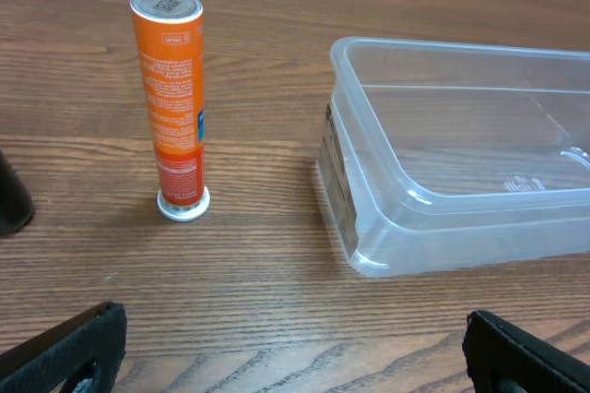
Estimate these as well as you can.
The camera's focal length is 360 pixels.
To grasp the container near [481, 157], the jaws have to slide right.
The gripper's remaining advance to be level with the container near [481, 157] is 24.3 centimetres.
